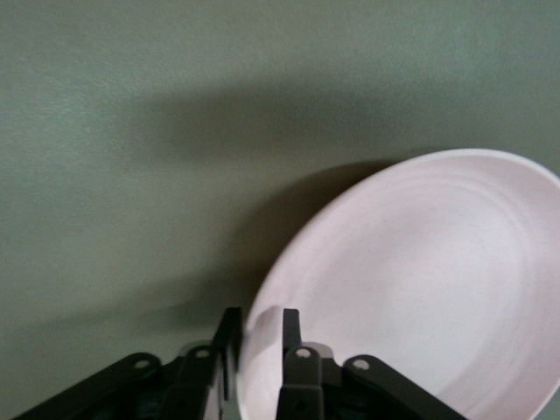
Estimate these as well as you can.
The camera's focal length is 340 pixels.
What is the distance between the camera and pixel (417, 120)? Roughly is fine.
Roughly 0.16 m.

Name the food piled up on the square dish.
The dish is round and no food is visible.

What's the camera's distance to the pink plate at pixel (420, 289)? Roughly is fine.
0.17 m or so.

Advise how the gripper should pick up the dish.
Pinch the rim gently and keep it level.

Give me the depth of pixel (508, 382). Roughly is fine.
That's 0.19 m.

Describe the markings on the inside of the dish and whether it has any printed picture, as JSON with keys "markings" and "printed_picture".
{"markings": "faint curved rings", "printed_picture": false}

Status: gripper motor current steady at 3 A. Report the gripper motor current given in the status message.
The gripper motor current is 3 A.

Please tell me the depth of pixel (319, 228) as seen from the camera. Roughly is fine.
That's 0.15 m.

